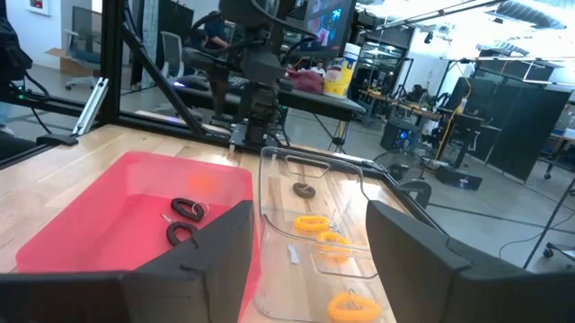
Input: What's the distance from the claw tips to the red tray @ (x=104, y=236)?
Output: 33.8 cm
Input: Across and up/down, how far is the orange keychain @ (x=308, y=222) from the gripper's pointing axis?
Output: right 2.4 cm; down 21.0 cm
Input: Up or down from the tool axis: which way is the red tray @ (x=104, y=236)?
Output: down
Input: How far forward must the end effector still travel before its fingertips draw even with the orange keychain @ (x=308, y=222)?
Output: 32.6 cm
